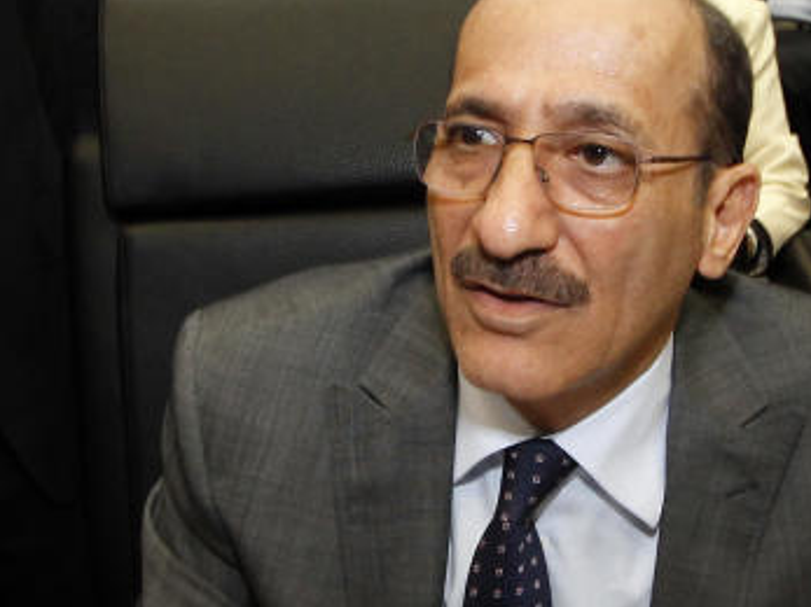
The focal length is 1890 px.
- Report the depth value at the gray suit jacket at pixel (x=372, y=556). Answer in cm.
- 100.1 cm
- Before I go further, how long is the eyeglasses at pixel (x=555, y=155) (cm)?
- 15.5 cm
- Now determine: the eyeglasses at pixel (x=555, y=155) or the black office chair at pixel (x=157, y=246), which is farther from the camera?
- the black office chair
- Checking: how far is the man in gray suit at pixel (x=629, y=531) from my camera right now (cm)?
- 101.0 cm
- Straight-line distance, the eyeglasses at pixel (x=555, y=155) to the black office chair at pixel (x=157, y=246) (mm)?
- 298 mm
